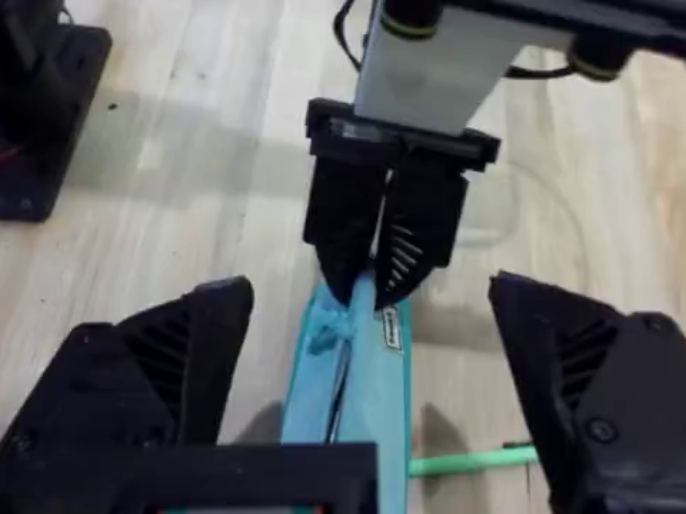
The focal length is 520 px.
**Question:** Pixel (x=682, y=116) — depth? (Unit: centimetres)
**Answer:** 51.5 centimetres

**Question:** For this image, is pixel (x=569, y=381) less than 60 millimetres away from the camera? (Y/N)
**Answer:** N

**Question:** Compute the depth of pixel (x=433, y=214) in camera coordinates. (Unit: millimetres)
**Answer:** 287 millimetres

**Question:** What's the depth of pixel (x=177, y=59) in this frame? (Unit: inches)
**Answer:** 19.8 inches

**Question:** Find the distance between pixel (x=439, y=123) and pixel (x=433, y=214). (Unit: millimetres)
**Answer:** 55 millimetres

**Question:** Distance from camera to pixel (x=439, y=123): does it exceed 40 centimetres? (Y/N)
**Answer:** N

